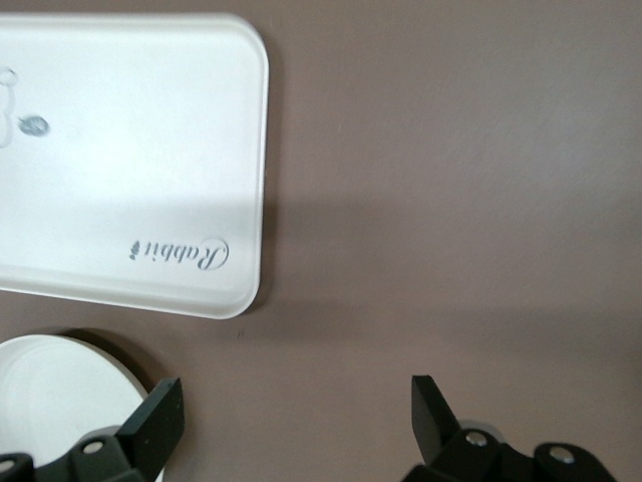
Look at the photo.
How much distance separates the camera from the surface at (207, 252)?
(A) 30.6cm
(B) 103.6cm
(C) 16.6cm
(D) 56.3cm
A
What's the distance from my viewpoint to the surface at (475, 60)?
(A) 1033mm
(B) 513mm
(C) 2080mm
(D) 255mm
D
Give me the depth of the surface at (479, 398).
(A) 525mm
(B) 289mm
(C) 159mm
B
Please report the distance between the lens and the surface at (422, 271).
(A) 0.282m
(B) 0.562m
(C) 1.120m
A
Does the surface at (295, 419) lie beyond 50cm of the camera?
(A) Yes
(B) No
B
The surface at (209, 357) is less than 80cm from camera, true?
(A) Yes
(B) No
A
